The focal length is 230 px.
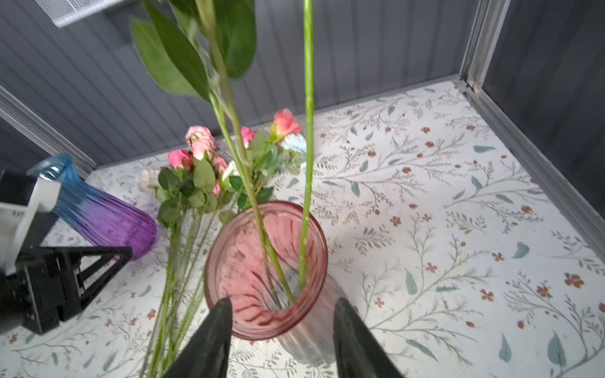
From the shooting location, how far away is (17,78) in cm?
53.5

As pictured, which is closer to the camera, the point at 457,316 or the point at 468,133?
the point at 457,316

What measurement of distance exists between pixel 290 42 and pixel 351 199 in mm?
362

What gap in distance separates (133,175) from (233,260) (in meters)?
0.657

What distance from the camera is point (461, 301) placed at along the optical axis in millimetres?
319

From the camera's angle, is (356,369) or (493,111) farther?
(493,111)

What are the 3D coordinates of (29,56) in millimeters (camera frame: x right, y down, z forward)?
(-675, -308, 498)

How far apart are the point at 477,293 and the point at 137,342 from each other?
0.517 m

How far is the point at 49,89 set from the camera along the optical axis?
56.4cm

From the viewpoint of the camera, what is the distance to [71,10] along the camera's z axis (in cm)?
34.1

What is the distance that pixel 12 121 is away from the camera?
581mm

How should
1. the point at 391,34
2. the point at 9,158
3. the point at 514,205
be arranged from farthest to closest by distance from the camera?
the point at 9,158
the point at 391,34
the point at 514,205

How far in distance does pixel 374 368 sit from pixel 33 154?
102.0 cm

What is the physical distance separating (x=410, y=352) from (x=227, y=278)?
250mm

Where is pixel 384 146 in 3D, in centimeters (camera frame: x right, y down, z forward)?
(16.8, -8.4, 49.5)

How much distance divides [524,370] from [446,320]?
7.1 cm

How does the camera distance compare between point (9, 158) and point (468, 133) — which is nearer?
point (468, 133)

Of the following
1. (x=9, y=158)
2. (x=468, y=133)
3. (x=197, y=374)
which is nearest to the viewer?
(x=197, y=374)

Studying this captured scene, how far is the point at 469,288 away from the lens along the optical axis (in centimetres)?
32.5

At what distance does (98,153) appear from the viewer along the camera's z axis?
742 mm

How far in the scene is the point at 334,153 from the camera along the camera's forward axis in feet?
1.697

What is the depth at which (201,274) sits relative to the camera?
0.422 meters

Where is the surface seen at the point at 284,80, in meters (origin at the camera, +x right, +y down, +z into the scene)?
(-0.050, -0.264, 0.584)
